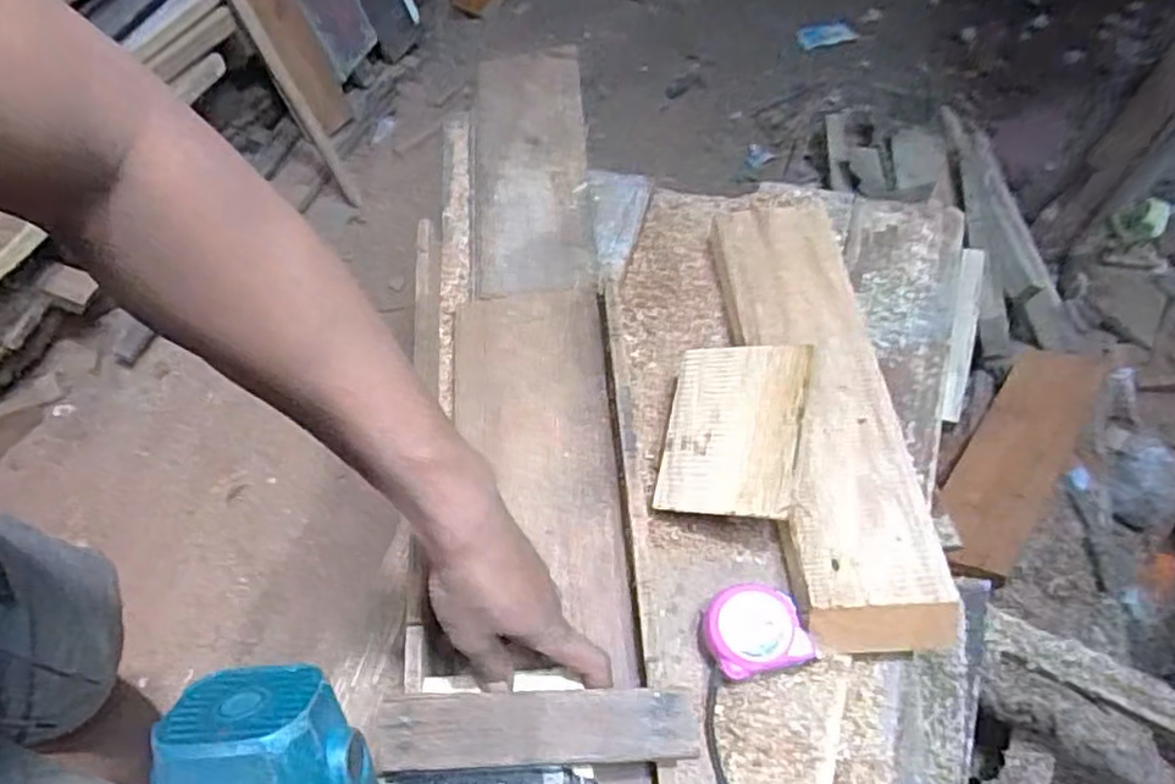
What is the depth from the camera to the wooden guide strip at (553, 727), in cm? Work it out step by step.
Edge pixels: (367, 735), (698, 722)
Actual size across the view ≈ 20.1 cm
Size in the image = √((698 - 367)² + (735 - 722)²) = 331 px
Focal length ≈ 750 px
Depth = focal length · actual size / size in the image = 750 · 20.1 / 331 = 45.5 cm
